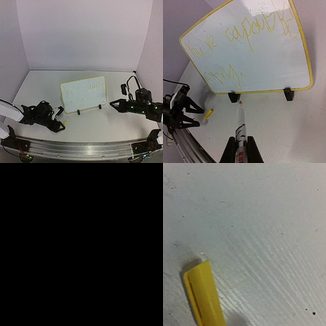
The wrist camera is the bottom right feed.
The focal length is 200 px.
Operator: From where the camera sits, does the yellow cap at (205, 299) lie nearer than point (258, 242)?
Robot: Yes.
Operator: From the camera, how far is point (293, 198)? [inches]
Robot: 6
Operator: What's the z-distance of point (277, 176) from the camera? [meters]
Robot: 0.14
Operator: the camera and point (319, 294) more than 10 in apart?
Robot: No.
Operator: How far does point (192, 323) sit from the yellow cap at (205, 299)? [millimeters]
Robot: 17
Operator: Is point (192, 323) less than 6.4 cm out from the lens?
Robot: No.
